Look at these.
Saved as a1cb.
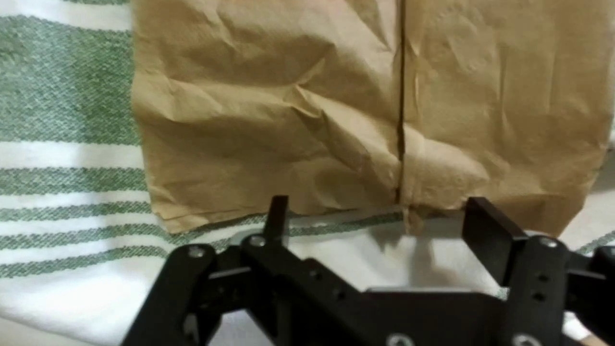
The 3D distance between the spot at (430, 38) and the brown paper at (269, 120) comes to 77 mm.
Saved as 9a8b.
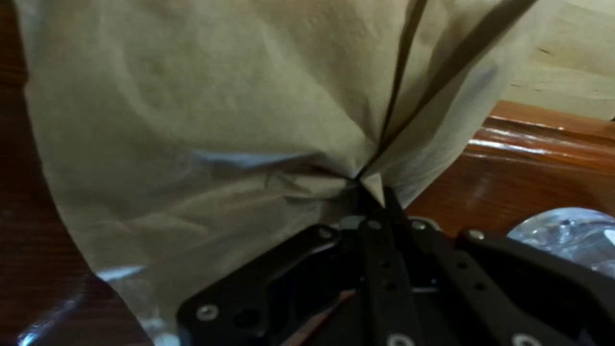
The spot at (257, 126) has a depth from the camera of 142 mm.
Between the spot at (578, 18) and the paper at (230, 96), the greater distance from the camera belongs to the spot at (578, 18).
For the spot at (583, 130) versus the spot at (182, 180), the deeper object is the spot at (583, 130).
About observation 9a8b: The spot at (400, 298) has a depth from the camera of 83 mm.
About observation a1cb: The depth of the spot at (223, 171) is 164 mm.
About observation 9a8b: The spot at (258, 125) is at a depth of 142 mm.
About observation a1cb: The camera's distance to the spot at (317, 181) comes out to 165 mm.
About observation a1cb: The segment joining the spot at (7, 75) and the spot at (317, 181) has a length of 149 mm.
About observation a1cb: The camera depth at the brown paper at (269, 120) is 154 mm.
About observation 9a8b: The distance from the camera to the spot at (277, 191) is 154 mm.
